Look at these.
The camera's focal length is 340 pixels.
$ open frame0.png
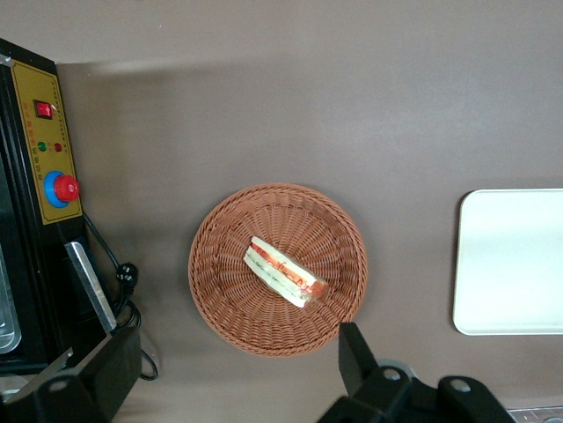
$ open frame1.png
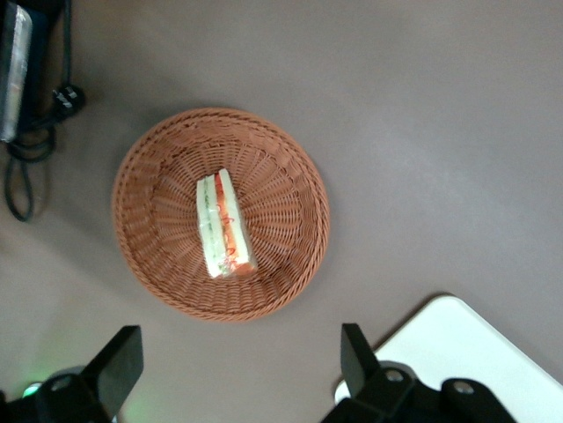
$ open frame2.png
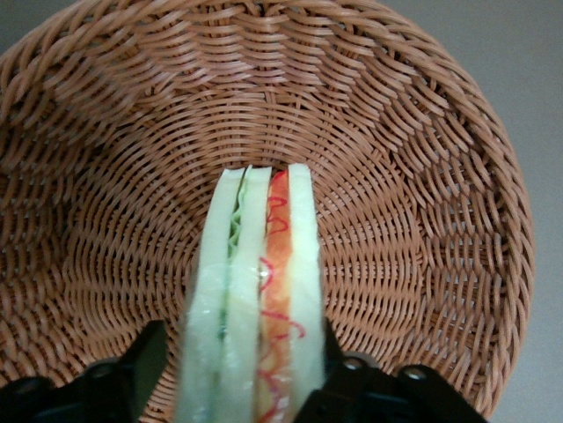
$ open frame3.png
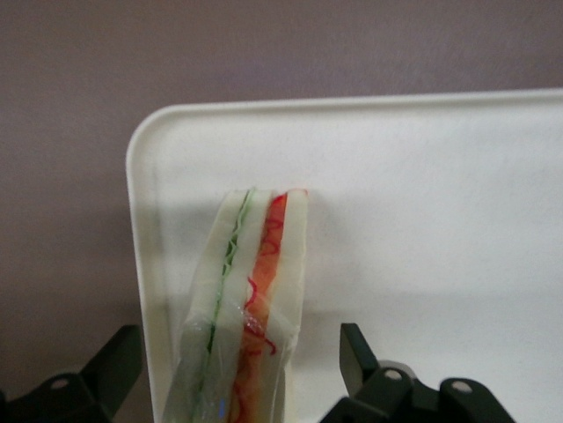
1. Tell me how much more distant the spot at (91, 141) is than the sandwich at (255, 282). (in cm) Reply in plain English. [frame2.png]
Roughly 3.6 centimetres farther from the camera.
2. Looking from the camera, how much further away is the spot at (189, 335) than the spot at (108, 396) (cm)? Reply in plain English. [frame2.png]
Close to 5.3 centimetres.
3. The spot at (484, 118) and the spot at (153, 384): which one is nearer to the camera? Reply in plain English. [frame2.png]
The spot at (153, 384), it seems.
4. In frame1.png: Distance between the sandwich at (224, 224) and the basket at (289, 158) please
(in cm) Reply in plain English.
Around 12.0 centimetres, point to point.
